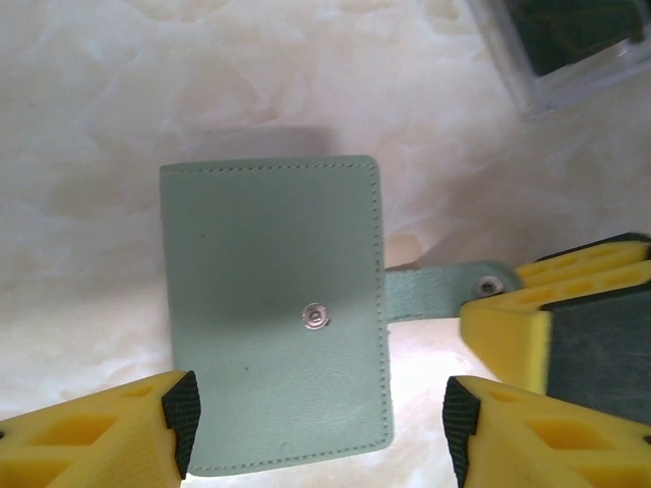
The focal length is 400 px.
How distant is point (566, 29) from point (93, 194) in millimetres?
181

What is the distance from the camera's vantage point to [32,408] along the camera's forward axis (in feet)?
0.451

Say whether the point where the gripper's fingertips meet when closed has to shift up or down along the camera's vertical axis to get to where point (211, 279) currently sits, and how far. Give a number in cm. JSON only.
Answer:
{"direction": "up", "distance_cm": 2.4}

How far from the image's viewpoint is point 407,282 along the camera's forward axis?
0.525ft

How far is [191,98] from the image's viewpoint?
0.142 meters

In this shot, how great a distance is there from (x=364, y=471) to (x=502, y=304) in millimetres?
94

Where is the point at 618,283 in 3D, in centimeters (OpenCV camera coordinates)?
(8.8, 1.0, 11.6)

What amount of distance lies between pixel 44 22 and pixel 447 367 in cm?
19.8

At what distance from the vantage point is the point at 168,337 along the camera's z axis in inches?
5.76

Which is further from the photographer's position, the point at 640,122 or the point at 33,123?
the point at 640,122

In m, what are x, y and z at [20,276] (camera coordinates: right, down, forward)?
(-0.101, 0.010, 0.134)

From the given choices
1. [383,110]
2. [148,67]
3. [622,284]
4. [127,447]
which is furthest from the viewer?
[383,110]

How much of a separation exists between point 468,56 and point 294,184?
9.9 cm

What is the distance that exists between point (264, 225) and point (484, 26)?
0.128m

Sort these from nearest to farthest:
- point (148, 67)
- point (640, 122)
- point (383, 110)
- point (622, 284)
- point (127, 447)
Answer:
1. point (127, 447)
2. point (622, 284)
3. point (148, 67)
4. point (383, 110)
5. point (640, 122)

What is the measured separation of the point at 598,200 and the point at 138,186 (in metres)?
0.201

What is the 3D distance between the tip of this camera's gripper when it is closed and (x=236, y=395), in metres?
0.048

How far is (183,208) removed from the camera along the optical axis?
0.409 ft

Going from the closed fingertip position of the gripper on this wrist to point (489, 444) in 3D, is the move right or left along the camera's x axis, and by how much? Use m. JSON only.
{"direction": "right", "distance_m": 0.030}

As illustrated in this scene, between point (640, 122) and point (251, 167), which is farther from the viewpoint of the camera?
point (640, 122)

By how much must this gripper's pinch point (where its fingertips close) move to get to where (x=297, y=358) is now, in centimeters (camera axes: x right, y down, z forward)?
(-0.8, 0.2, 3.9)

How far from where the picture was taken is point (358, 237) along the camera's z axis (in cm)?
13.5

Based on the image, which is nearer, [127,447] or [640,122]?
[127,447]

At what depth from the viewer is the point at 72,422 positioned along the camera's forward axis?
0.070 meters

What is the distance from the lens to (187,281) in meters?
0.126

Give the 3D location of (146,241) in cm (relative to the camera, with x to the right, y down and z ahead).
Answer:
(-6.1, -0.2, 14.2)

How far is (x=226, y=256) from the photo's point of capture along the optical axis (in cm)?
12.7
